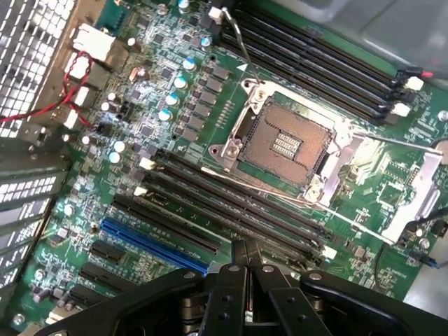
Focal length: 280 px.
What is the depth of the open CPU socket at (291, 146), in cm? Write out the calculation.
True size ≈ 8.5 cm
Edges: (237, 119), (339, 170)
Size in pixels = √((339 - 237)² + (170 - 119)²) = 114 px
Distance from the camera = focal length · true size / size in pixels = 280 · 8.5 / 114 = 20.9 cm
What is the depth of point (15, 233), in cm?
18.9
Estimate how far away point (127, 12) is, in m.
0.205
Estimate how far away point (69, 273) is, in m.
0.221
